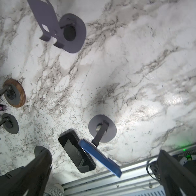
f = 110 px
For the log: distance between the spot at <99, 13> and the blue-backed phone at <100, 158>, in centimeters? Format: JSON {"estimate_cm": 27.7}
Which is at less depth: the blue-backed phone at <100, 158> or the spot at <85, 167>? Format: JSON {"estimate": "blue-backed phone at <100, 158>"}
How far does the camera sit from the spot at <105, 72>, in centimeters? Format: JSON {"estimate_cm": 28.2}
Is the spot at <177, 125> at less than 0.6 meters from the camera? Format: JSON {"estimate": true}
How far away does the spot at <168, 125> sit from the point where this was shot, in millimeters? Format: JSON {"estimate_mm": 264}
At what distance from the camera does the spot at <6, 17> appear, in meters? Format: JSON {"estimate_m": 0.339}
